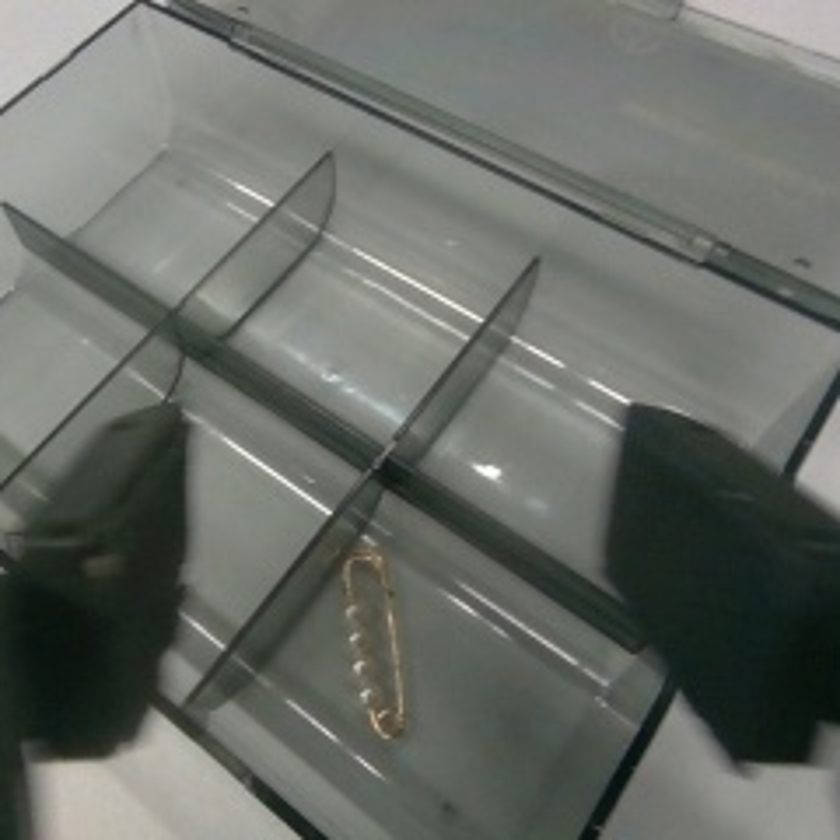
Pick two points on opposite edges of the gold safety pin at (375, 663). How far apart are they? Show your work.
True size: about 4.1 cm
Opposite edges: (361, 537), (384, 735)
Size in pixels = sqrt((384 - 361)^2 + (735 - 537)^2) = 199 px
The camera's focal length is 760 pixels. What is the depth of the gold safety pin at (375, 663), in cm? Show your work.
Depth = focal length * true size / size in pixels = 760 * 4.1 / 199 = 15.7 cm
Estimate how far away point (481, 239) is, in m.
0.195
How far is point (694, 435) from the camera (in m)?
0.086
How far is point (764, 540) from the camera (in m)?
0.069
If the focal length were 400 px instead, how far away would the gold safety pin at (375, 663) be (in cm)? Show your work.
Depth = focal length * true size / size in pixels = 400 * 4.1 / 199 = 8.2 cm
